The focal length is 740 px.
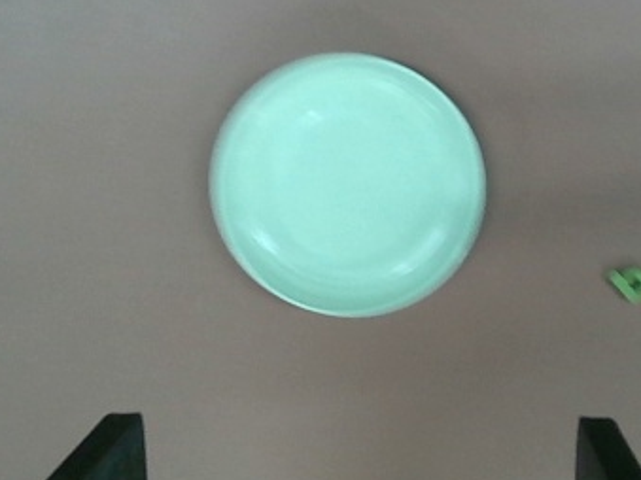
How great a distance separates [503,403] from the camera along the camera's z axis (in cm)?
62.1

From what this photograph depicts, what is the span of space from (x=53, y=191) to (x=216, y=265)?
0.135 metres

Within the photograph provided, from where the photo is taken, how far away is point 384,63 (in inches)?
20.56

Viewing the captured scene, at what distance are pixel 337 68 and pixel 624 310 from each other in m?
0.311

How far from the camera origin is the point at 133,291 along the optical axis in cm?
60.6

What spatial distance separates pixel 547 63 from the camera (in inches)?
21.36

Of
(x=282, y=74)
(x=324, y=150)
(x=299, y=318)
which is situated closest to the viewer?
(x=282, y=74)

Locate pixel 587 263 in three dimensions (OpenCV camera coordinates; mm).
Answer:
(219, 20, 585)

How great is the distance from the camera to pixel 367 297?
0.583m

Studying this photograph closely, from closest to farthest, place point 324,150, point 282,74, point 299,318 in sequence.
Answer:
point 282,74
point 324,150
point 299,318

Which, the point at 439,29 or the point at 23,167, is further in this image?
the point at 23,167

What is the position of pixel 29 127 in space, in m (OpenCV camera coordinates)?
(-0.217, -0.086, 0.573)

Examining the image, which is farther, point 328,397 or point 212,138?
point 328,397

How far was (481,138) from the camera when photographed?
0.561m

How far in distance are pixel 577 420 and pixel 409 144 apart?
11.15 inches

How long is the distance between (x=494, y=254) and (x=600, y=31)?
0.638 ft

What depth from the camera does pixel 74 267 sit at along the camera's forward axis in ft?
1.975

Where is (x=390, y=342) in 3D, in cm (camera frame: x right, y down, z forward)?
(5.9, 8.4, 61.0)

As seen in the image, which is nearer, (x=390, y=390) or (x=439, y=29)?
(x=439, y=29)

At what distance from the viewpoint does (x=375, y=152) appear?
1.846 feet

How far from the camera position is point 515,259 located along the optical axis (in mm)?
586

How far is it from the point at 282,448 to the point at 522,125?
33.5cm

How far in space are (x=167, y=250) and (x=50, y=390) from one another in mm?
154
